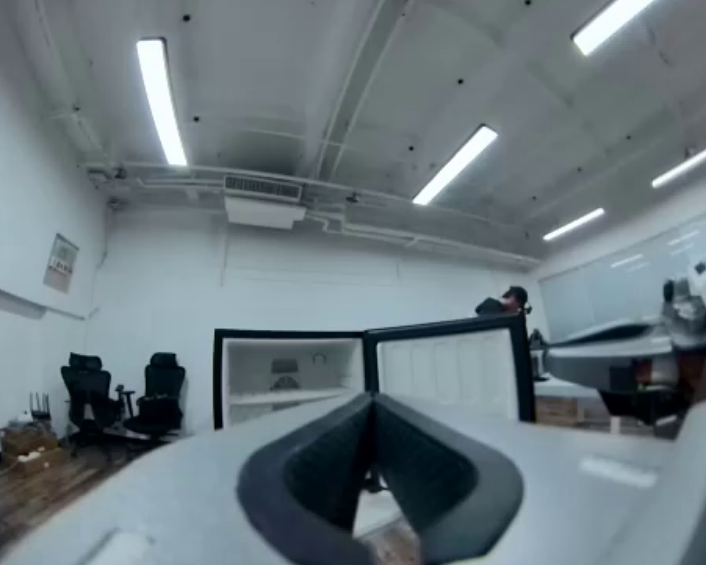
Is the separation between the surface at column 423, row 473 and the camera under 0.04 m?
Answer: no
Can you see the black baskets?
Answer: no
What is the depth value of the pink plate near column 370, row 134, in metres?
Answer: no pink plate in this image
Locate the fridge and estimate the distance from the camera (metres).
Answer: column 291, row 376, 0.78 m
